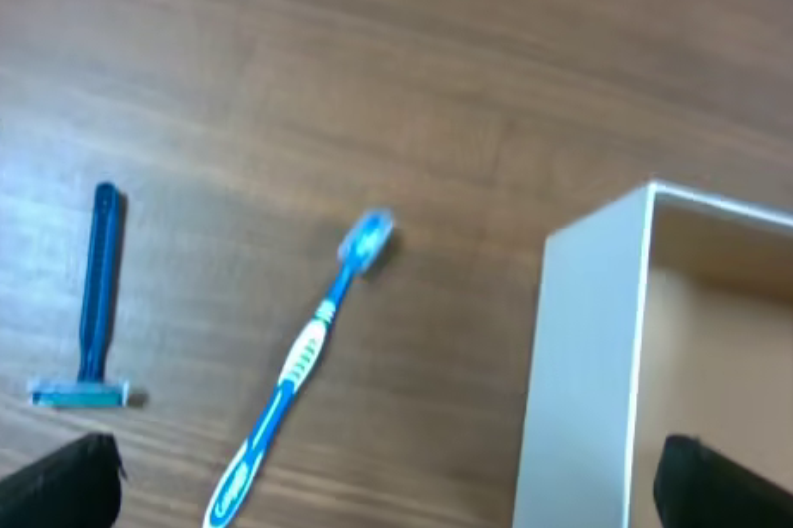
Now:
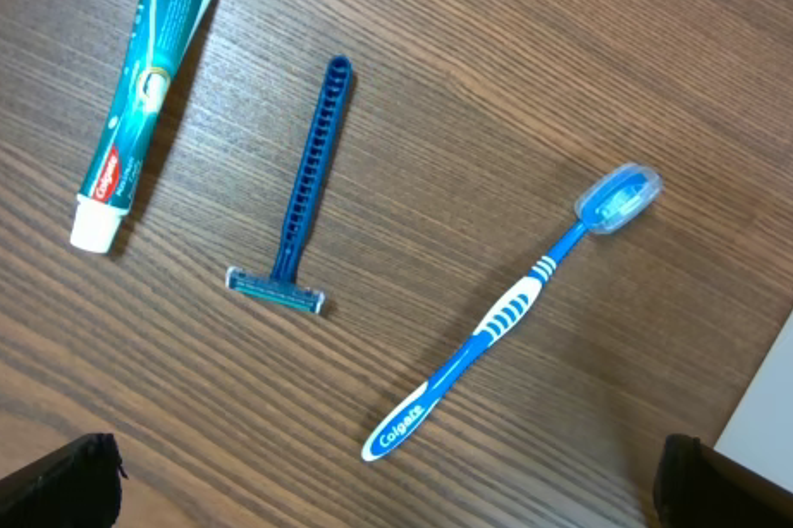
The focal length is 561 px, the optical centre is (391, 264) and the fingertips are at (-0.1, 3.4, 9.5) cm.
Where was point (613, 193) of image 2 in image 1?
[361, 235]
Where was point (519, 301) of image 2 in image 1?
[310, 345]
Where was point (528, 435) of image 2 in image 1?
[358, 467]
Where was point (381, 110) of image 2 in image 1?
[152, 219]
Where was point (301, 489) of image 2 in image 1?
out of view
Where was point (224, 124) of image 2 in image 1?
[10, 262]
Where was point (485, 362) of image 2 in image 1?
[298, 408]
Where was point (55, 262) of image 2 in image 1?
out of view
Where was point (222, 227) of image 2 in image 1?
[23, 353]
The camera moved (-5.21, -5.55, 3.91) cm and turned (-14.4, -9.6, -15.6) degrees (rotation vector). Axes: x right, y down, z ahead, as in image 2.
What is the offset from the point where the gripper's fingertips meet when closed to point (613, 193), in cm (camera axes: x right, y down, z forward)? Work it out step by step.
Same point in image 1: (361, 235)
Lens distortion: small
Corrected for the turn = (361, 235) rotated by (14.4, 9.6, 15.6) degrees = (485, 95)
Disparity in x = 485 − 613 = -128 px
Pixels from centre = 485 − 391 = 94 px
Depth = (focal length × move right − pixels from centre × move ahead) ÷ disparity = (561 × (-5.21) − 94 × 3.91) ÷ (-128) = (-2922.81 − 367.54) ÷ (-128) = -3290.35 ÷ (-128) = 25.7 cm
Right of the camera = (x − centre x) × depth ÷ focal length = (613 − 391) × 25.7 ÷ 561 = 10.2 cm
Down from the camera = (y − centre y) × depth ÷ focal length = (193 − 264) × 25.7 ÷ 561 = -3.3 cm
Offset = (right, down, depth) − fingertips = (10.2, -3.3, 25.7) − (-0.1, 3.4, 9.5) = (10.3, -6.7, 16.2) cm
Would closing now pinch that exact spot? no
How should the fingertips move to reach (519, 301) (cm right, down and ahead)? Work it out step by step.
Same point in image 1: (310, 345)
Lens distortion: small
Corrected for the turn = (310, 345) rotated by (14.4, 9.6, 15.6) degrees = (405, 193)
Disparity in x = 405 − 519 = -114 px
Pixels from centre = 405 − 391 = 14 px
Depth = (focal length × move right − pixels from centre × move ahead) ÷ disparity = (561 × (-5.21) − 14 × 3.91) ÷ (-114) = (-2922.81 − 54.74) ÷ (-114) = -2977.55 ÷ (-114) = 26.1 cm
Right of the camera = (x − centre x) × depth ÷ focal length = (519 − 391) × 26.1 ÷ 561 = 6.0 cm
Down from the camera = (y − centre y) × depth ÷ focal length = (301 − 264) × 26.1 ÷ 561 = 1.7 cm
Offset = (right, down, depth) − fingertips = (6.0, 1.7, 26.1) − (-0.1, 3.4, 9.5) = (6.1, -1.7, 16.6) cm
Would closing now pinch that exact spot? no
